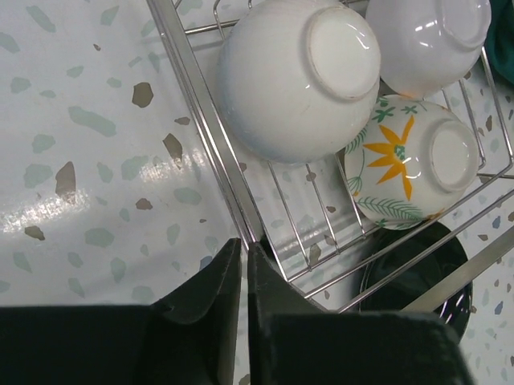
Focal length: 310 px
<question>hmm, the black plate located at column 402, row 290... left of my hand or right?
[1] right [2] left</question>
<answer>[1]</answer>
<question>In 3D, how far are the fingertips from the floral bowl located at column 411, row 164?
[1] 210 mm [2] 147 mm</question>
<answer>[2]</answer>
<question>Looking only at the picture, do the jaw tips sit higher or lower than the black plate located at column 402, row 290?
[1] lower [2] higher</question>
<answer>[2]</answer>
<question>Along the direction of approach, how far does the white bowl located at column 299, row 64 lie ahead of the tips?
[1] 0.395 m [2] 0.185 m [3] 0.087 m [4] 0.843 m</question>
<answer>[3]</answer>
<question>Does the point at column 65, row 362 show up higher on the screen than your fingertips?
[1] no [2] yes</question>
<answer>[1]</answer>
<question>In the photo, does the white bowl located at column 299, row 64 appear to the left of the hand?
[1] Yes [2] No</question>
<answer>[2]</answer>
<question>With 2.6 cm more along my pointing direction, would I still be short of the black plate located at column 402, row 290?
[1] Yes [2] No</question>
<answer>[1]</answer>
